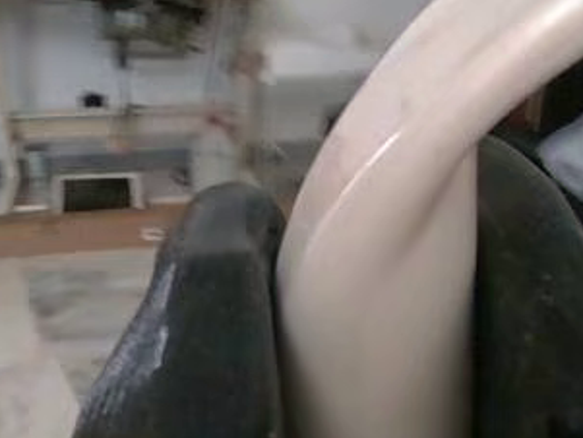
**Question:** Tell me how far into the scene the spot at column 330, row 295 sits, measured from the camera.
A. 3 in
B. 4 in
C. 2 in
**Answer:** A.

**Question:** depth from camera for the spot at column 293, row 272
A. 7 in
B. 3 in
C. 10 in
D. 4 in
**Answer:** B.

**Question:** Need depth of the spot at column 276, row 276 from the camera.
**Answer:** 3 in

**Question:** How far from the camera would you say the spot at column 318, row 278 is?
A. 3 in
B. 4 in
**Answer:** A.

